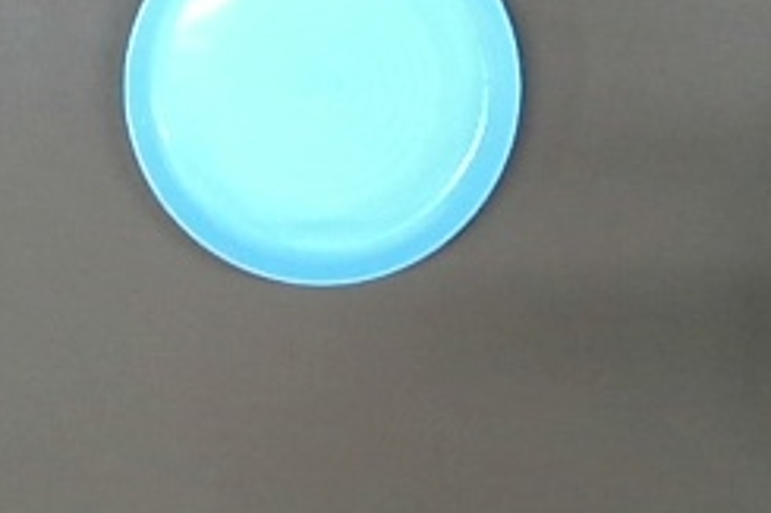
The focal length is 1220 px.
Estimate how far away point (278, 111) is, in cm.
58.7
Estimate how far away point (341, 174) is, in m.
0.589
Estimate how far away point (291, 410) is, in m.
0.606
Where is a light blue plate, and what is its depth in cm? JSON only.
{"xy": [322, 73], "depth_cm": 58.5}
